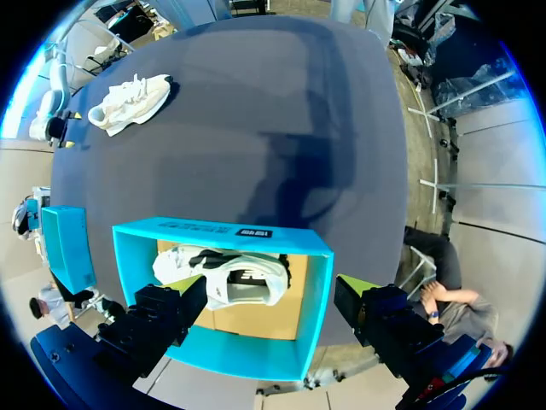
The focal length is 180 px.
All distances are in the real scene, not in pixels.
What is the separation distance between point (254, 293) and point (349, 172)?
0.979 feet

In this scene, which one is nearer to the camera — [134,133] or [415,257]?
[134,133]

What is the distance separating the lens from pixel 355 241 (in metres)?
0.35

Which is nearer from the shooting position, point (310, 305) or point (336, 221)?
point (310, 305)

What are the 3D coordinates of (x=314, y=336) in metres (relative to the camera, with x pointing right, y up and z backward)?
(0.067, -0.202, -0.227)

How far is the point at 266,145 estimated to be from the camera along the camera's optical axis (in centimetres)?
34.9

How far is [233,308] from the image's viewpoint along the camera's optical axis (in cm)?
37.3

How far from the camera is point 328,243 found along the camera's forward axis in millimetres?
357

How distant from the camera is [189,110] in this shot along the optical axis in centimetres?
35.0

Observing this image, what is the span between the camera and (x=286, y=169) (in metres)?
0.35

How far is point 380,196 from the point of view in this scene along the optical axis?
0.34 metres

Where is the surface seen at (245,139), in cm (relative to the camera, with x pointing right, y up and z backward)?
(-5.4, 14.3, -35.0)

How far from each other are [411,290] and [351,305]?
1.75 m

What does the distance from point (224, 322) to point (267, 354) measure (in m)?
0.13

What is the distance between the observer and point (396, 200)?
343mm

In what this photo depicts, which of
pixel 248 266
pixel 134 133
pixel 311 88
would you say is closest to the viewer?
pixel 248 266

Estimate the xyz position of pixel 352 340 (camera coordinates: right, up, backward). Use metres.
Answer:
(0.227, -0.367, -0.369)

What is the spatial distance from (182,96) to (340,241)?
0.51 meters

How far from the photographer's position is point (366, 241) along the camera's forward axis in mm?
353

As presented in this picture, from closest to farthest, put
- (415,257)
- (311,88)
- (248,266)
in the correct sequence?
(248,266), (311,88), (415,257)

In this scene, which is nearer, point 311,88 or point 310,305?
point 310,305

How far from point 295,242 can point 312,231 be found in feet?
0.30

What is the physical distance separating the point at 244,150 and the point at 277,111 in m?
0.11
